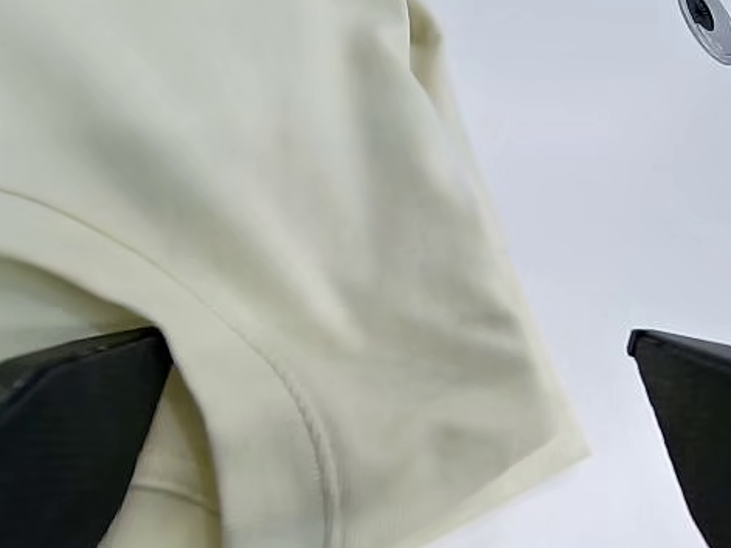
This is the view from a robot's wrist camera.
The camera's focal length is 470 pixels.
camera-to-point at [207, 270] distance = 0.107 m
the point at [616, 180] depth value = 0.196 m
the point at [466, 294]/the point at [123, 409] farther from lens = the point at [466, 294]
the point at [281, 84] depth from viewpoint = 0.131 m
the point at [391, 154] depth (from camera) = 0.134 m
